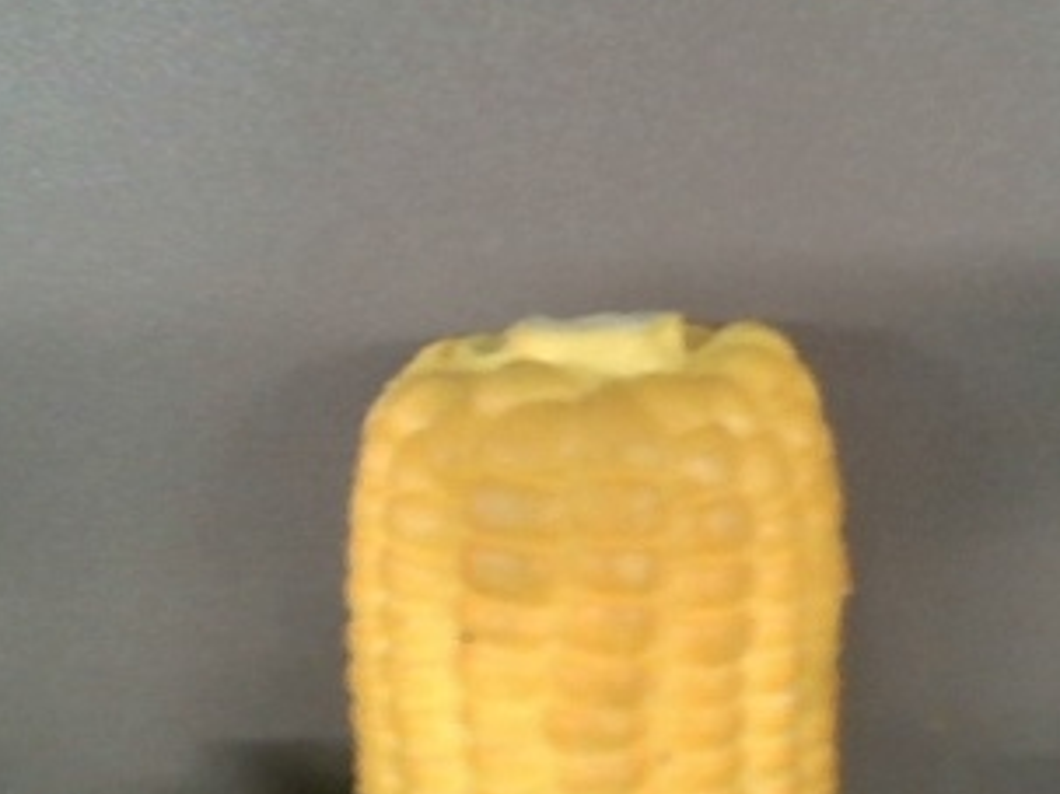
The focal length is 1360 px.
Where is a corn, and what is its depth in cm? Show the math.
Position in the image: (599, 519)
Edge pixels: (358, 750), (834, 750)
Size in the image = 834 - 358 = 476 px
True size ≈ 4.5 cm
Distance from the camera = focal length * true size / size in the image = 1360 * 4.5 / 476 = 12.9 cm
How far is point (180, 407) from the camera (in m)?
0.163
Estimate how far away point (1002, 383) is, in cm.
15.7
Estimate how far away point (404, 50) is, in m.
0.156
